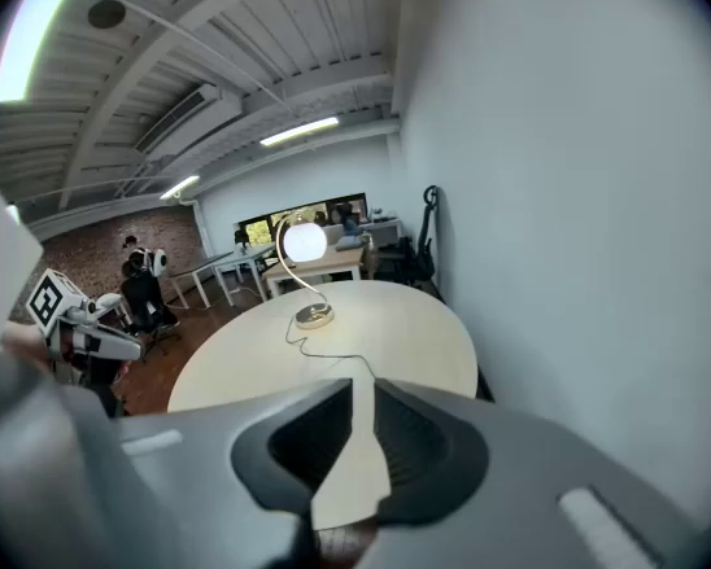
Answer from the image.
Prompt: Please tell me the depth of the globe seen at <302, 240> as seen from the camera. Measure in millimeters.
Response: around 573 mm

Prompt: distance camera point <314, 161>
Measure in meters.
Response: around 3.659 m

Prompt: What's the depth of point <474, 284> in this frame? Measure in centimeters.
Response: around 107.4 cm

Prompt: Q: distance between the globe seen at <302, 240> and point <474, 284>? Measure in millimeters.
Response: around 1016 mm

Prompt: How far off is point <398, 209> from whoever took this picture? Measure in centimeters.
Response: around 368.5 cm

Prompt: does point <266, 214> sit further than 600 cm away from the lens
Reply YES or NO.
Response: NO

